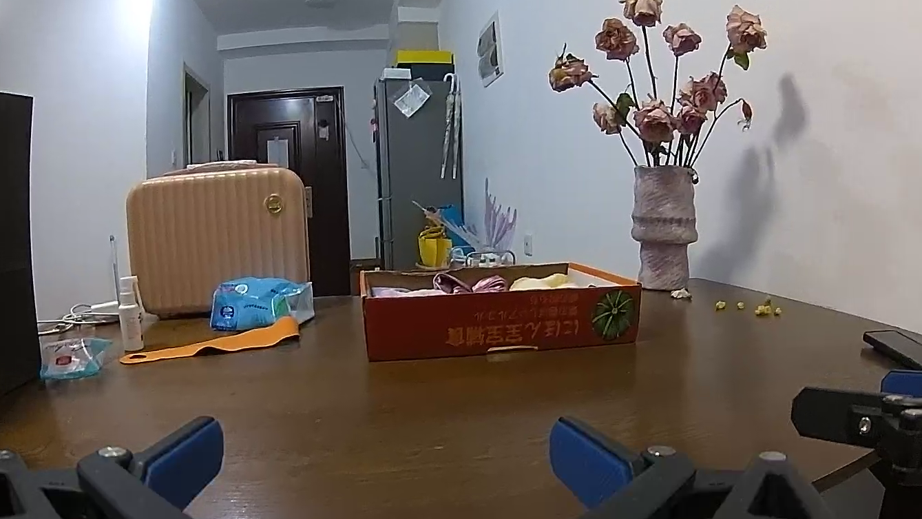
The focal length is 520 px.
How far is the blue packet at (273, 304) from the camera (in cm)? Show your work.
Real size ≈ 15.1 cm
Edge pixels: (211, 304), (312, 304)
Apparent size = 312 - 211 = 101 px
Depth = focal length * real size / apparent size = 520 * 15.1 / 101 = 77.7 cm
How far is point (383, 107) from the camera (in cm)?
329.9
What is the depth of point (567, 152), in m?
1.781
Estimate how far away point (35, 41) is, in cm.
250.7
